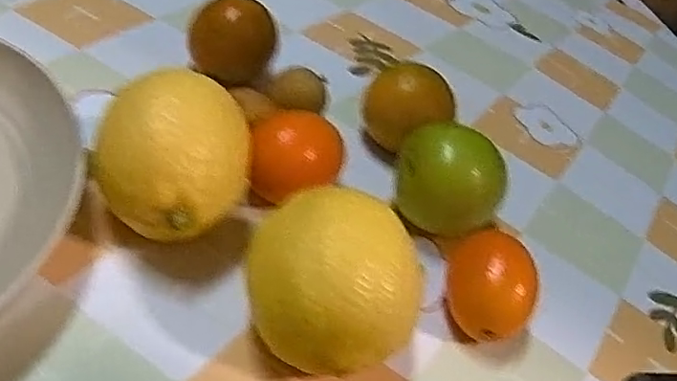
Operator: Compared to the lemon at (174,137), is the green fruit at (450,172) more to the left or to the right in this photo?
Robot: right
Operator: If the gripper fingers can only open to 130 mm, is the lemon too wide to fit between them?
Robot: no
